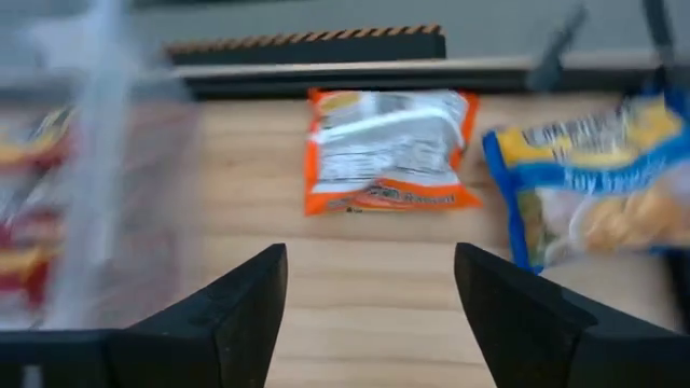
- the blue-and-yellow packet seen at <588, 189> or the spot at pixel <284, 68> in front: the blue-and-yellow packet seen at <588, 189>
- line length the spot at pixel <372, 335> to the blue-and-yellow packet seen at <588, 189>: 18.9 cm
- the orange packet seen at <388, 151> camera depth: 27.6 cm
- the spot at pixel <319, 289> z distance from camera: 28.5 cm
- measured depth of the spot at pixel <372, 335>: 27.0 cm
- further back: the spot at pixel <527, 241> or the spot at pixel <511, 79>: the spot at pixel <511, 79>
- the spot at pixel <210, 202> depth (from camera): 31.7 cm
